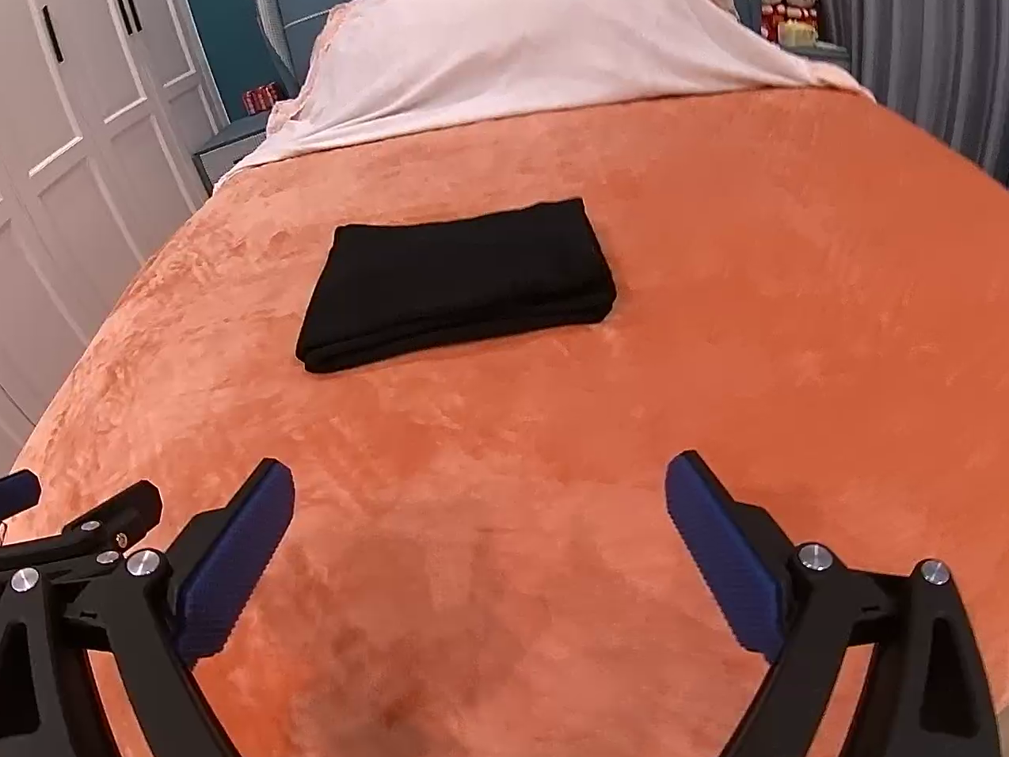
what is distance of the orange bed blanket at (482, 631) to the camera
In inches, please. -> 10 in.
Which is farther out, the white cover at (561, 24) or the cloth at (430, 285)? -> The white cover.
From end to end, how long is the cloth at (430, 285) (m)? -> 0.32 m.
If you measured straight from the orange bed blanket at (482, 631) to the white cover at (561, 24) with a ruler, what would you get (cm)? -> 111 cm.
